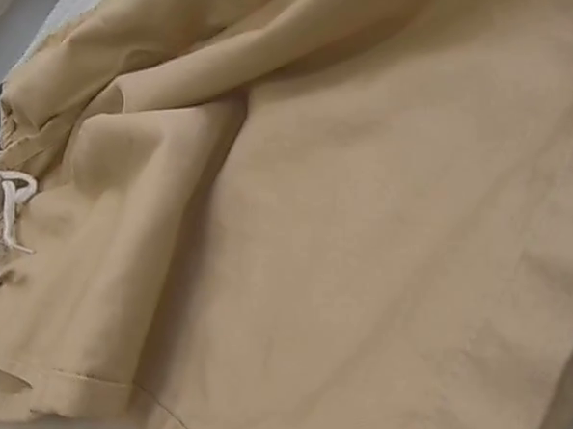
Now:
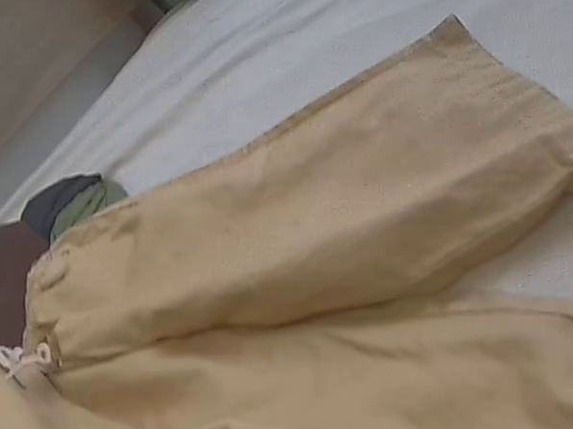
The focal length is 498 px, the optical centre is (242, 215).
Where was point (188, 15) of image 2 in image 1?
out of view
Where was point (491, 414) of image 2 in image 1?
[555, 95]
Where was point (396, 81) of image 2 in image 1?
out of view
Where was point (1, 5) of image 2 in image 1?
out of view
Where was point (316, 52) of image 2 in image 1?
out of view
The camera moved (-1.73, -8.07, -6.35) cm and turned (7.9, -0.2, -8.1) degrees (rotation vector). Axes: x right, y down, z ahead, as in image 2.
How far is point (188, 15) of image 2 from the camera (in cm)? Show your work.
Match in image 1: out of view, so can't triangulate
Estimated depth: about 115.3 cm
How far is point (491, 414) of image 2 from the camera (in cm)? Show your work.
Match in image 1: (555, 95)
Lens distortion: too large to triangulate
Estimated depth: about 17.5 cm
